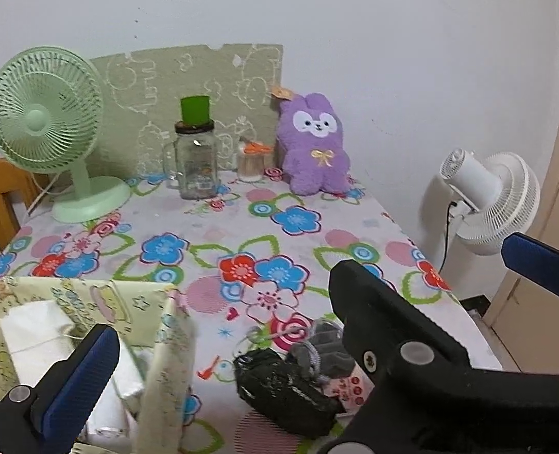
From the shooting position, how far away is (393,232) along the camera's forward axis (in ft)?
1.702

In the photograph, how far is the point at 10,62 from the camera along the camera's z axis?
0.298 meters

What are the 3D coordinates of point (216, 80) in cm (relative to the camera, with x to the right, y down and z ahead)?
(-12.6, -31.0, 60.8)

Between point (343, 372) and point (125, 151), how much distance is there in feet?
2.065

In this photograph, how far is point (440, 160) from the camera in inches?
32.46

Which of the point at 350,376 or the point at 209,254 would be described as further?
the point at 209,254

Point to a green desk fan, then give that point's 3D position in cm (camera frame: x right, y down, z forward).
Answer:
(49,133), at (-34.3, -14.6, 37.3)

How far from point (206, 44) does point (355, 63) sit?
1.082ft

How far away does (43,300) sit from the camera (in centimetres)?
23.9

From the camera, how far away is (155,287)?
24.5 centimetres

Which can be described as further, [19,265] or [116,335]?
[19,265]

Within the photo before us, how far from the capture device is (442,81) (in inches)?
27.46

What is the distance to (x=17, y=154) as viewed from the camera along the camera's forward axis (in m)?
0.373

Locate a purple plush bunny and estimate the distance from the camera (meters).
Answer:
(315,145), 0.597 meters

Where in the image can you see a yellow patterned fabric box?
(163, 371)

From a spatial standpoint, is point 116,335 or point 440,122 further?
point 440,122

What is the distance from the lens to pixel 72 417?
0.065m

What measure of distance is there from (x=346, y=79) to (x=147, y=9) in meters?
0.459

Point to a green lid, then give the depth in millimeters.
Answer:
[196,111], 511 millimeters

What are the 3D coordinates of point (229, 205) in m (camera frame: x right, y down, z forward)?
(-0.090, -0.038, 0.566)

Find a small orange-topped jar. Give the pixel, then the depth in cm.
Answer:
(253, 160), 63.1 cm

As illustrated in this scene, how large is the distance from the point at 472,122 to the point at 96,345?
3.286 ft
